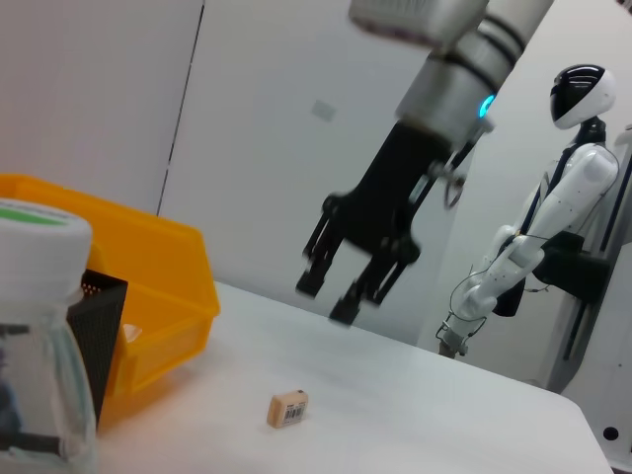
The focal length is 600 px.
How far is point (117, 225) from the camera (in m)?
0.51
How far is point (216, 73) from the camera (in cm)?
81.7
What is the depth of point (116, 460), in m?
0.37
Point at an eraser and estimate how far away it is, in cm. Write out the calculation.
Location: (287, 407)
Endpoints: (267, 413), (307, 404)
Apparent span = √((307 - 267)² + (413 - 404)²) = 41 px
Physical span ≈ 3.4 cm
Distance from the camera = focal length · physical span / apparent span = 600 · 3.4 / 41 = 49.8 cm
